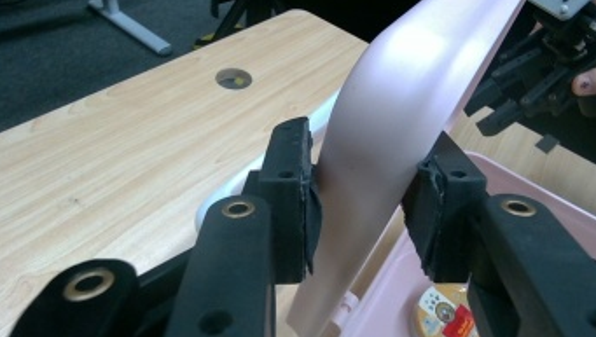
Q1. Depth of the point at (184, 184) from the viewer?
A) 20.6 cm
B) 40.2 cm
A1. B) 40.2 cm

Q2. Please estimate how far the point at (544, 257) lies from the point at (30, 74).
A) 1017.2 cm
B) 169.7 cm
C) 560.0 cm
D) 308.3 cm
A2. B) 169.7 cm

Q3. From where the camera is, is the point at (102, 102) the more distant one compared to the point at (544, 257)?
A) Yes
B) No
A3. A) Yes

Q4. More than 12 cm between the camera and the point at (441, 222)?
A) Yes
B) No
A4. B) No

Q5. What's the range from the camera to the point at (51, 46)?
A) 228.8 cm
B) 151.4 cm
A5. B) 151.4 cm

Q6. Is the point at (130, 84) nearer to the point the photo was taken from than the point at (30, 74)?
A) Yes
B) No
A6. A) Yes

